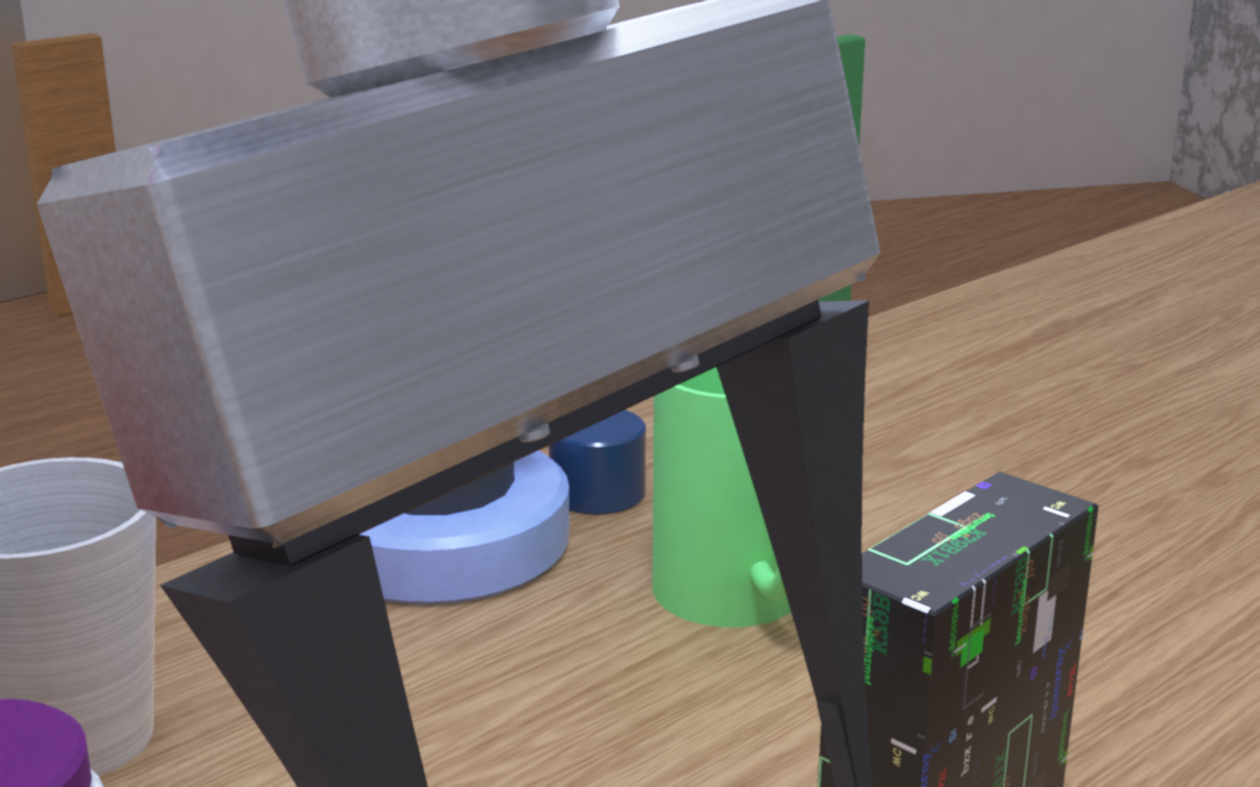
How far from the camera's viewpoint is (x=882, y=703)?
1.453 feet

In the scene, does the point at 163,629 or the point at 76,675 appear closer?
the point at 76,675

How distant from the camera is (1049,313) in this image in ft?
3.697

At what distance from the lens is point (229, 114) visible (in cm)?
360.5

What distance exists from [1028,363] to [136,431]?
2.860 ft

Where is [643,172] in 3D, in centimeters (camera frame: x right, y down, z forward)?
(0.2, -3.6, 25.6)

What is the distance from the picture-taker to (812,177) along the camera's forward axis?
0.926ft

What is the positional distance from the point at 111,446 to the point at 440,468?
8.412 ft

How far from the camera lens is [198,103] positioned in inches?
140.95

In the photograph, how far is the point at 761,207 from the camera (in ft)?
0.898

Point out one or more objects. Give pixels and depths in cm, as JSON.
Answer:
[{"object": "cylinder", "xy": [604, 464], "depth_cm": 82.3}]

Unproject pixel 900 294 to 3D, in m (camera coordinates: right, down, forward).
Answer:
(0.574, -0.210, 3.380)

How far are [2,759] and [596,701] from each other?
29.9 cm

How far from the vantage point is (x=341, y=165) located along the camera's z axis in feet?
0.717

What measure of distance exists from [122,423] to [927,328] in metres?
0.911

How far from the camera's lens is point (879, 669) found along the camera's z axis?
1.443 feet

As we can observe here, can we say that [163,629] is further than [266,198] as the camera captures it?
Yes

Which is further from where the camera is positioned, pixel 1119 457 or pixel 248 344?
pixel 1119 457
